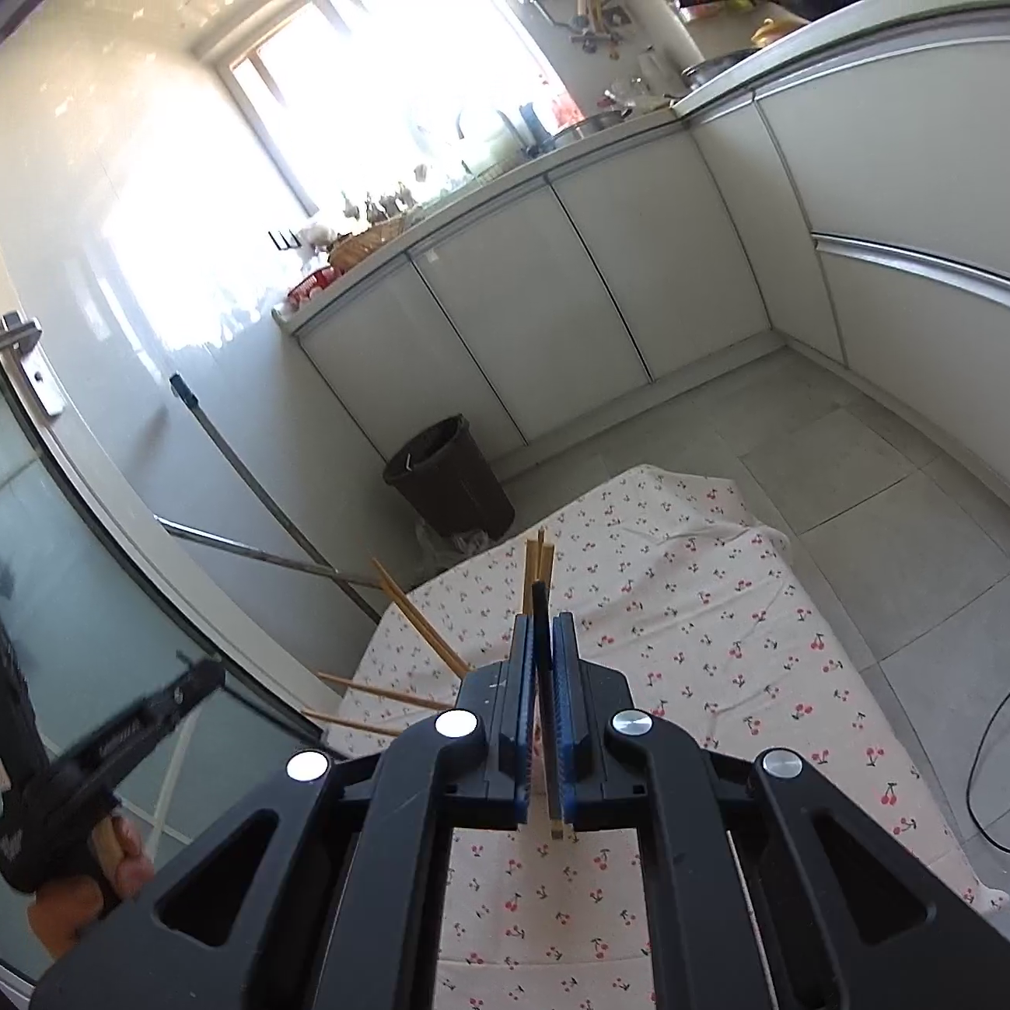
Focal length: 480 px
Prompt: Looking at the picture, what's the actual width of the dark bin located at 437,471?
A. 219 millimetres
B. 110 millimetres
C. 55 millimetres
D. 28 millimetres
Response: A. 219 millimetres

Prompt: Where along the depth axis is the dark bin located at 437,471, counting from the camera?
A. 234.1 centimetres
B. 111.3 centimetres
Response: B. 111.3 centimetres

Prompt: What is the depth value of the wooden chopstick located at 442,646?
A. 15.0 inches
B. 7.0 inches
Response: A. 15.0 inches

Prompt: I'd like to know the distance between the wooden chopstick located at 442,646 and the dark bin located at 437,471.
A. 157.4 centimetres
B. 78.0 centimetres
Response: B. 78.0 centimetres

